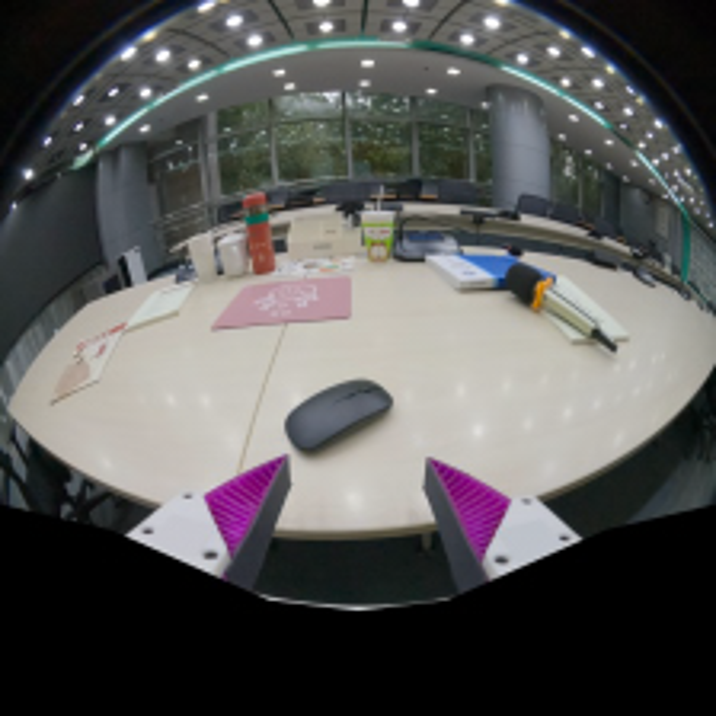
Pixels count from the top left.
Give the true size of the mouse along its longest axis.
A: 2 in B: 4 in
B
